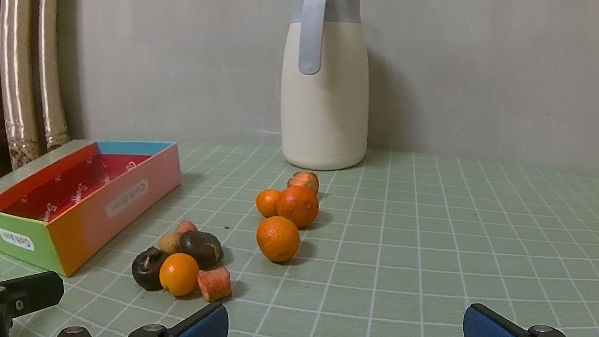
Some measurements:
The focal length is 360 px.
In a largest-first ranking, would it be wrong to place the white jug ahead of the small orange fruit @ (276, 233)?
A) yes B) no
B)
Is this statement false or true: the white jug is larger than the small orange fruit @ (276, 233) in real life?
A) false B) true
B)
If the white jug were picked up and set down right beside the small orange fruit @ (276, 233), would it have moved mostly away from the camera or toward the camera?
A) away from the camera B) toward the camera
B)
